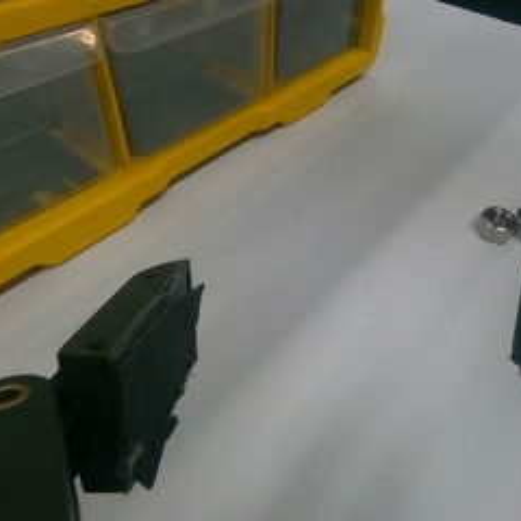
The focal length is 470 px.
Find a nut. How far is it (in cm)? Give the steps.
Pixel: (496, 222)
Endpoints: (483, 237), (509, 211)
Size in pixels = √((509 − 483)² + (237 − 211)²) = 37 px
Real size ≈ 2.4 cm
Depth = focal length × real size ÷ size in pixels = 470 × 2.4 ÷ 37 = 30.5 cm
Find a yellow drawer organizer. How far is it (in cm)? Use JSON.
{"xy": [42, 105], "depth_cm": 20.9}
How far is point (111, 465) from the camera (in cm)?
6.8
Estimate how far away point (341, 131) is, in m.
0.361
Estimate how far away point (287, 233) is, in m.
0.281
